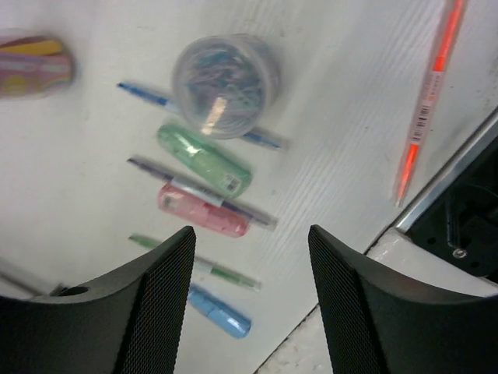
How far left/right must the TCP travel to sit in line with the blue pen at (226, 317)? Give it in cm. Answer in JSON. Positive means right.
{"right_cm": -3.0}
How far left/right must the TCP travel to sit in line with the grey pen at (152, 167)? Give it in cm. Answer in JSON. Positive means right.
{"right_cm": -9.1}
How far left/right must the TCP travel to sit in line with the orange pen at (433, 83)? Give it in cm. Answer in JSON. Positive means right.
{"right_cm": 11.9}
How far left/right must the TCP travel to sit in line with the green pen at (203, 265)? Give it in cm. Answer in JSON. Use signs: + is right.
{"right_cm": -5.3}
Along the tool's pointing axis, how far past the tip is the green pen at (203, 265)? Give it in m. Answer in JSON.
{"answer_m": 0.064}
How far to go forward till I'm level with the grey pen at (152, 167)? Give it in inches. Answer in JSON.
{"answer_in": 4.4}
